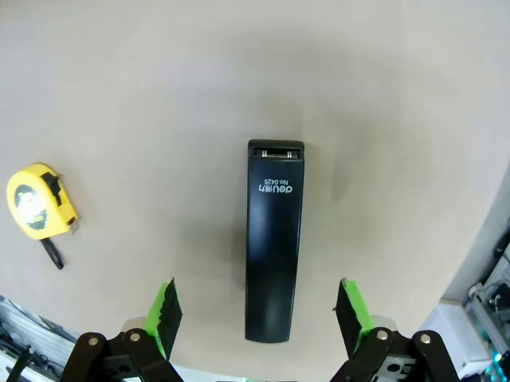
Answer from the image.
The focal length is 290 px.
The black stapler is at a depth of 14.6 centimeters.
The real-world width of the black stapler is close to 2.7 centimeters.
The tape measure appears at a camera distance of 17.1 centimeters.
